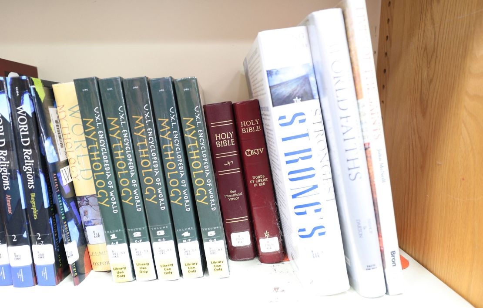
will need to grip the yellow 'world mythology' book at column 81, row 174, how wide is it
Measure in centimetres. Leave out the unit.

2.4

How long is the yellow 'world mythology' book at column 81, row 174 at its longest point (centimetres)? Leave out the unit.

22.5

